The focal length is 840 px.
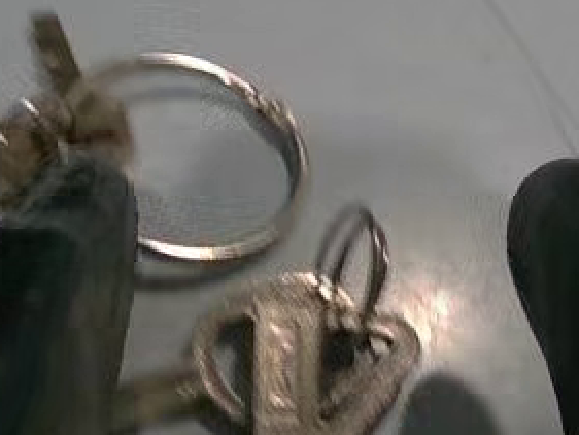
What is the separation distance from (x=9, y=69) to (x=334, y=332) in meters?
0.078

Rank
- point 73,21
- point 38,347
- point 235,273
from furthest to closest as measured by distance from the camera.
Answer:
point 73,21, point 235,273, point 38,347

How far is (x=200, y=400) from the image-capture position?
0.386 ft

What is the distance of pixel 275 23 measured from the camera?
0.550ft

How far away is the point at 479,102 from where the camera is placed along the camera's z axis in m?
0.162

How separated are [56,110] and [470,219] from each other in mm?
72

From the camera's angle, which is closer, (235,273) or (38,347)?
(38,347)

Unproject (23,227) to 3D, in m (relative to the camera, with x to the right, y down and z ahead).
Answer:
(-0.025, 0.001, 0.078)

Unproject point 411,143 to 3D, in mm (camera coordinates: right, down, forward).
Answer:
(22, -14, 152)

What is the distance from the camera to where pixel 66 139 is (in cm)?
13.4

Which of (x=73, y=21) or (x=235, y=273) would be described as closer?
(x=235, y=273)

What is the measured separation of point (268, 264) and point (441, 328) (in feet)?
0.092

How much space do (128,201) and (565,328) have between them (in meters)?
0.054

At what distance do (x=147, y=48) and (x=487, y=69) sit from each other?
2.68 inches

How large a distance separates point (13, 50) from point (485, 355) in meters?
0.100

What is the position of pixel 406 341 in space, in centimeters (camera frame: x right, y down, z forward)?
(1.7, 1.8, 12.7)

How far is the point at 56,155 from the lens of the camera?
5.18 inches

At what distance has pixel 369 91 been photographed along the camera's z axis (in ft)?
0.521

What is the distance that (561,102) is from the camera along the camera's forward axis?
165 millimetres

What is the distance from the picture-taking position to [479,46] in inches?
6.76

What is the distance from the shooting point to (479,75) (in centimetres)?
16.6

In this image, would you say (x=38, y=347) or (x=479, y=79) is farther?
(x=479, y=79)

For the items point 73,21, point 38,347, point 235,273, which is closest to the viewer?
point 38,347
